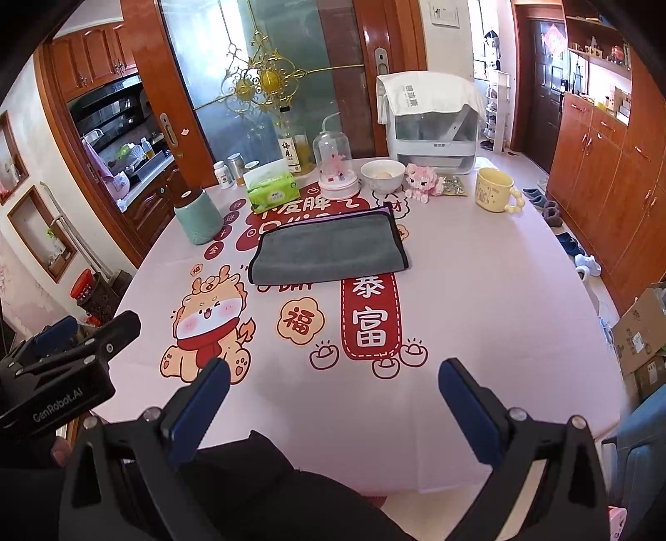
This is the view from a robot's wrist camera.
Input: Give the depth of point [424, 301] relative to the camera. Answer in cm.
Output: About 39.8 cm.
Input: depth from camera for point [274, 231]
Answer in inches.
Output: That's 22.3 in.
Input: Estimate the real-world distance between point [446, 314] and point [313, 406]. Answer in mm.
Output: ~246 mm
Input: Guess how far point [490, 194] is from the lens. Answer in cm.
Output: The depth is 47.4 cm.
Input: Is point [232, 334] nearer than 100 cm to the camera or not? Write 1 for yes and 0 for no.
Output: 1
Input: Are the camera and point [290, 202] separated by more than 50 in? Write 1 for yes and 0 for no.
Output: 0
